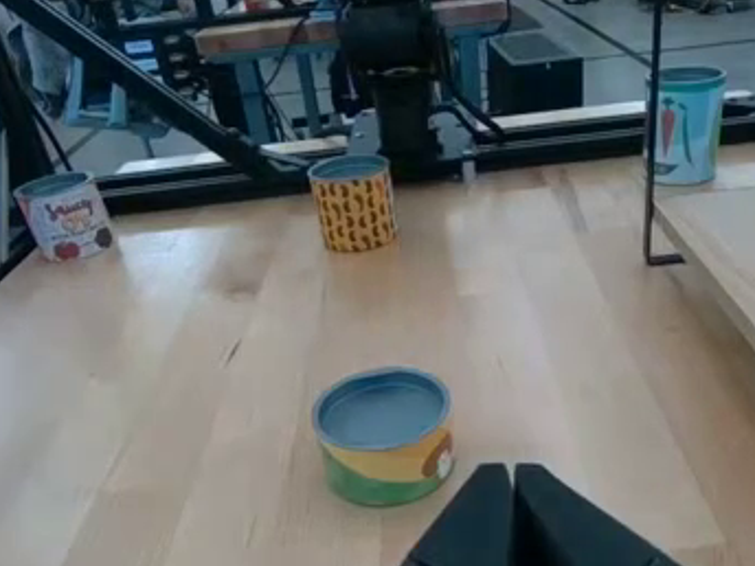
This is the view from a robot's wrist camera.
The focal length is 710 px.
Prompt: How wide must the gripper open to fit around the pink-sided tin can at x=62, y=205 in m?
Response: 0.060 meters.

